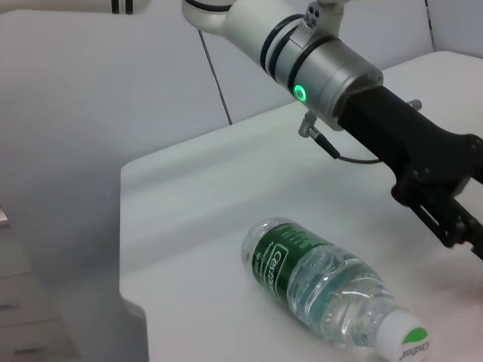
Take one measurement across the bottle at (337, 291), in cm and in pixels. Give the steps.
True size ≈ 6.4 cm
Opposite edges: (307, 328), (363, 261)
Apparent size = √((363 - 307)² + (328 - 261)²) = 87 px
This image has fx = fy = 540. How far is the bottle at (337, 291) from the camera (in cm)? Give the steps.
Distance = focal length × true size / apparent size = 540 × 6.4 / 87 = 39.7 cm
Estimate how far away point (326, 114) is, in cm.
41.8
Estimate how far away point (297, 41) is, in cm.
43.2
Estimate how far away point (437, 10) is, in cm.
97.0
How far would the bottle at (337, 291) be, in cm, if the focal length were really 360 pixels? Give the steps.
Distance = focal length × true size / apparent size = 360 × 6.4 / 87 = 26.5 cm
